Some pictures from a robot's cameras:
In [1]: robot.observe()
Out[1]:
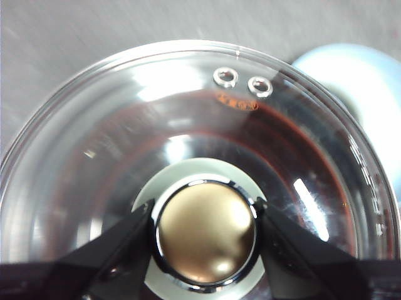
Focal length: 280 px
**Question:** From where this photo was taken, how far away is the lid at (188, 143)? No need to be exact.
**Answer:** 161 mm

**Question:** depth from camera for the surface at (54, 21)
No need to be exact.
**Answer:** 381 mm

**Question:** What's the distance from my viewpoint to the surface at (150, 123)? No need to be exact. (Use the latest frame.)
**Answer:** 158 mm

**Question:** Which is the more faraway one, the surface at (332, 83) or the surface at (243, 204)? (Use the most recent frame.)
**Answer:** the surface at (332, 83)

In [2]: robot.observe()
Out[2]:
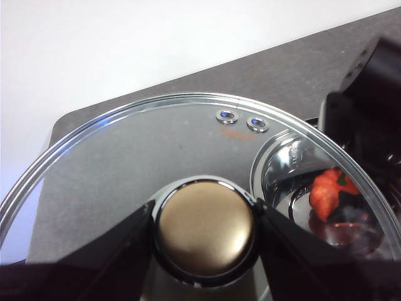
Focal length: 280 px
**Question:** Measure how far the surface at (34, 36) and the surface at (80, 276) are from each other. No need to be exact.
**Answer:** 792 mm

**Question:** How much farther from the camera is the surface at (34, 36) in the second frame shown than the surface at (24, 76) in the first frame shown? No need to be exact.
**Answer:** 332 mm

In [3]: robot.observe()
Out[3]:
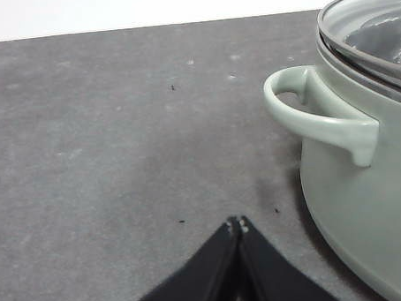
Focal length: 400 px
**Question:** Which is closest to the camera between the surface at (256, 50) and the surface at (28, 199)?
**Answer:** the surface at (28, 199)

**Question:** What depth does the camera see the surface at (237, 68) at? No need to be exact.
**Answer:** 547 mm

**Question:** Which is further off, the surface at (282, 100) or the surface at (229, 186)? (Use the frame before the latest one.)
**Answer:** the surface at (282, 100)

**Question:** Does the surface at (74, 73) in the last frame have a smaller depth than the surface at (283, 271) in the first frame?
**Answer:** nope

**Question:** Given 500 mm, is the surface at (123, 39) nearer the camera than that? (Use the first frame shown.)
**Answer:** yep

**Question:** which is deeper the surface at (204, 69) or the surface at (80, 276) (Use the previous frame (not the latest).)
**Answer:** the surface at (204, 69)

